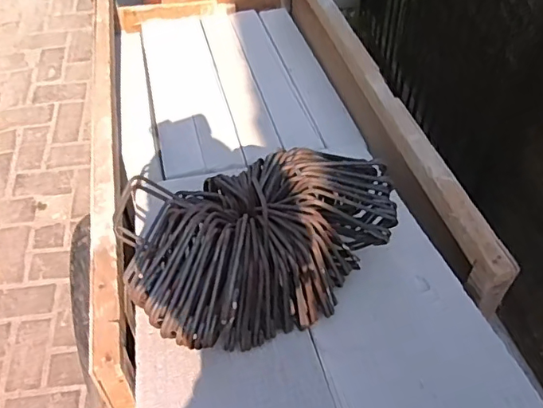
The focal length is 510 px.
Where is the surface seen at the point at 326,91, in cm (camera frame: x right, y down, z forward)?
(11.5, -23.4, 106.8)

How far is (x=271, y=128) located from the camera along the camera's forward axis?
3.269 ft

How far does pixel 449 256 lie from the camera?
0.67 meters

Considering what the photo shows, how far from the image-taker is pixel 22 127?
180.9 centimetres

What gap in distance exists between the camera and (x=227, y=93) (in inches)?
42.39

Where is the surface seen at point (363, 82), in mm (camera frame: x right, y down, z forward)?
(155, -205, 866)

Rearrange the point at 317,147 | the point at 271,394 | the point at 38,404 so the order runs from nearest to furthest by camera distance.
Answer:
the point at 271,394 < the point at 317,147 < the point at 38,404

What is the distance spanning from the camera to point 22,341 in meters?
1.40

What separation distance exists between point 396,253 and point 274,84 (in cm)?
55.0

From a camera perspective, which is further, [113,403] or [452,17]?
[452,17]

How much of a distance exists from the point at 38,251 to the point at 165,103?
2.538 feet

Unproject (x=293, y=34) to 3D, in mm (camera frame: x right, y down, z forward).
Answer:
(53, -408, 1239)

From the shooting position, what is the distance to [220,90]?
3.549 feet

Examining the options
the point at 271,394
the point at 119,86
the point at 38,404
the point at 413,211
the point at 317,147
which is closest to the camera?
the point at 271,394

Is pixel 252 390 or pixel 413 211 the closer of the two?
pixel 252 390

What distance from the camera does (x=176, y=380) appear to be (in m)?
0.55

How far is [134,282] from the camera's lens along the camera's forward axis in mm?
559

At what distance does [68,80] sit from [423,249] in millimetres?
1653

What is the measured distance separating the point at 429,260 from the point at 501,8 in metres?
0.60

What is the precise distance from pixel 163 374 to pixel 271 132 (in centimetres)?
55.4

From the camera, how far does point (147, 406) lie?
20.56 inches

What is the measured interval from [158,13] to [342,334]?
1011mm

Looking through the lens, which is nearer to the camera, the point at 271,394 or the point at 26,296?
the point at 271,394
